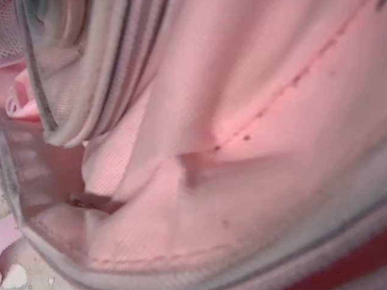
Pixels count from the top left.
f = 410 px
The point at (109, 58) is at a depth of 9.6 centimeters.
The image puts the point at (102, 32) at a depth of 9.4 centimeters.
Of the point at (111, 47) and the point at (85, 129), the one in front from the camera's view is the point at (111, 47).
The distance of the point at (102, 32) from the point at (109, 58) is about 0.6 centimeters.
